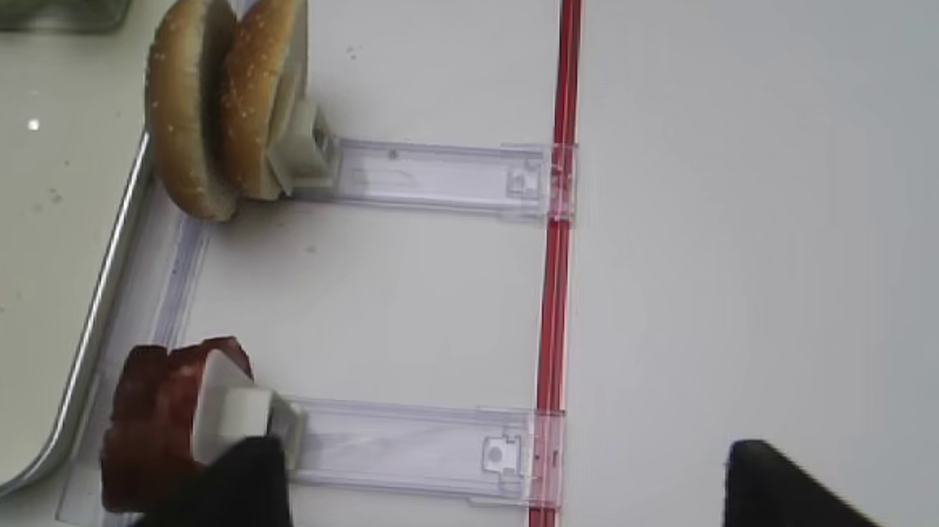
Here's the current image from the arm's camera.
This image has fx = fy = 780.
which way to nudge the arm for the patties @ column 158, row 410, left or right

left

Along the approach vector, what's the offset from the TCP to the patties @ column 158, row 410? Use centimeters. No need to be exact.

around 13 centimetres

